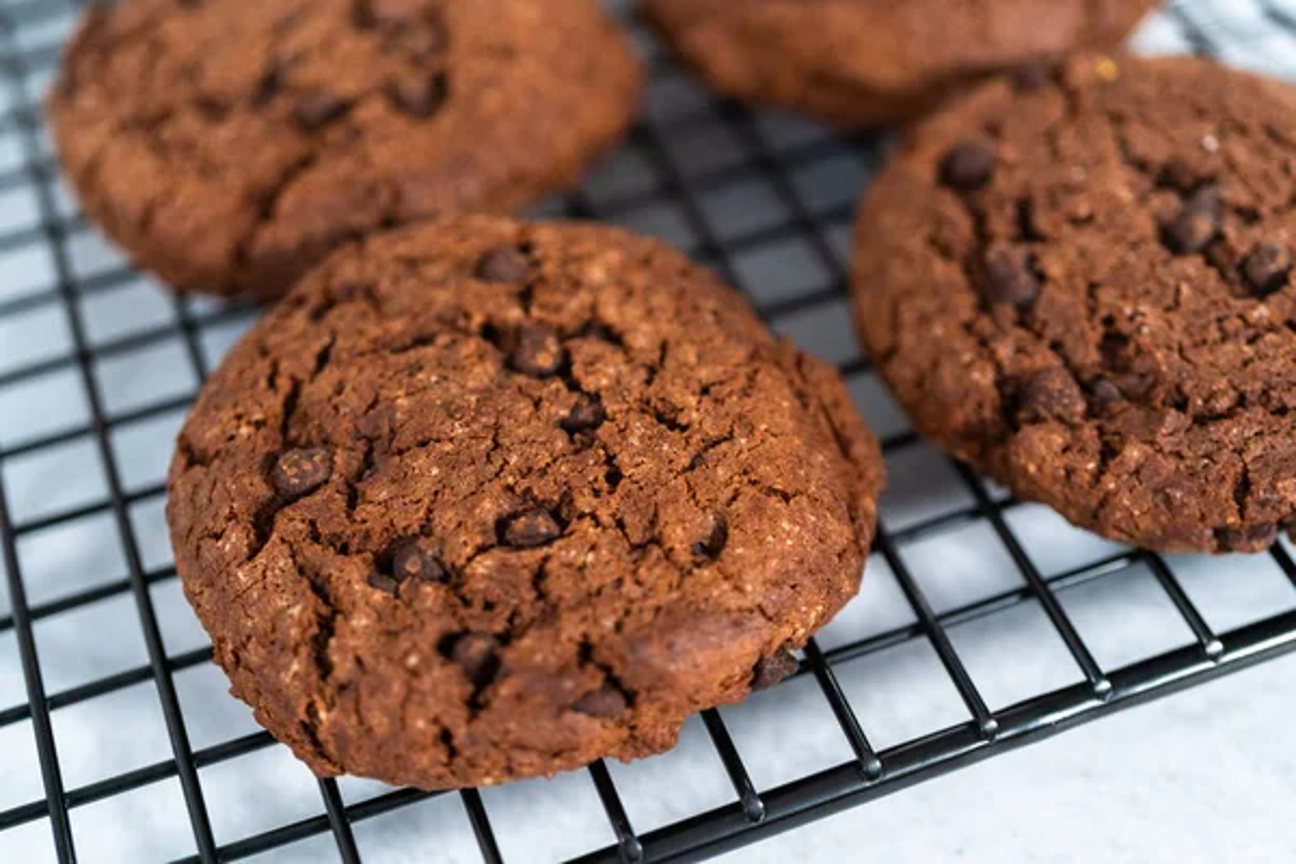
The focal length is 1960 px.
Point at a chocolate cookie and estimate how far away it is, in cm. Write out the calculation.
Pixel: (513, 502)
Edge pixels: (176, 541), (875, 463)
Size in the image = √((875 - 176)² + (541 - 463)²) = 703 px
Real size ≈ 7.8 cm
Distance from the camera = focal length × real size / size in the image = 1960 × 7.8 / 703 = 21.7 cm
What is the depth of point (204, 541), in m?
0.220
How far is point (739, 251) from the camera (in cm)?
28.5
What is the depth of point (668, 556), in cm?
21.0
